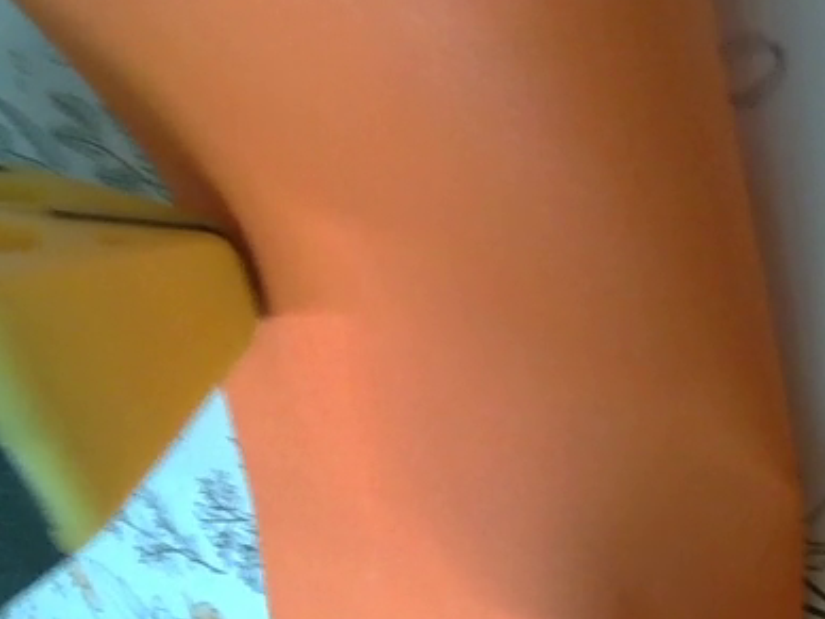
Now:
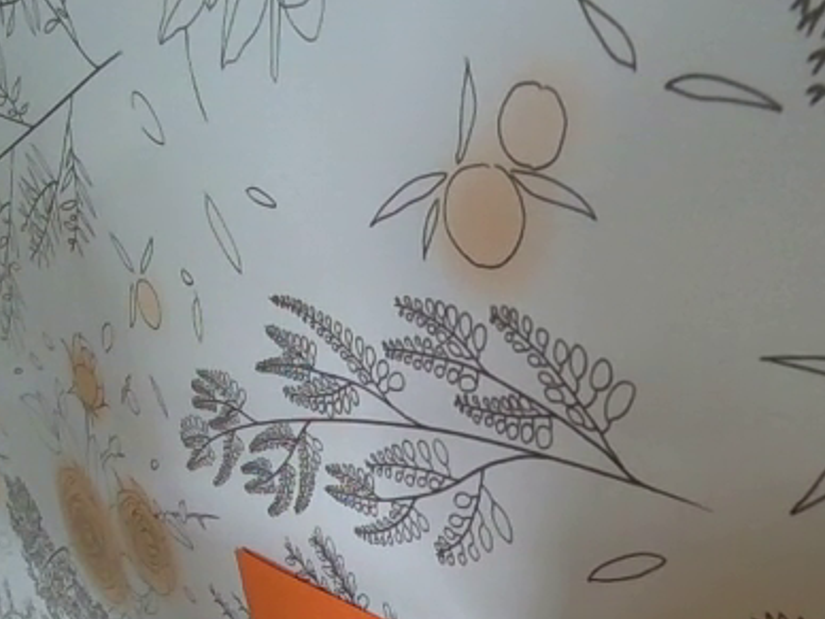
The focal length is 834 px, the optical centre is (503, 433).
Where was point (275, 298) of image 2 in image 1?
out of view
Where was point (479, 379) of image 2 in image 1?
out of view
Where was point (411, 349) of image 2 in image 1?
out of view
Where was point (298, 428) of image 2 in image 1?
out of view
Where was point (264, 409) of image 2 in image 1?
out of view
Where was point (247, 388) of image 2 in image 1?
out of view
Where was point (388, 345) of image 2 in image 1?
out of view
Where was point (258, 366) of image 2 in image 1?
out of view
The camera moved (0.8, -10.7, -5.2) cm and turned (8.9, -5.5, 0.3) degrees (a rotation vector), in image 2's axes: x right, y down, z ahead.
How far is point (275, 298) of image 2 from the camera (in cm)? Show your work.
In image 1: out of view, so can't triangulate
Depth by eye ≈ 11.8 cm
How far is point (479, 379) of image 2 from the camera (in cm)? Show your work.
In image 1: out of view, so can't triangulate
Depth by eye ≈ 9.2 cm
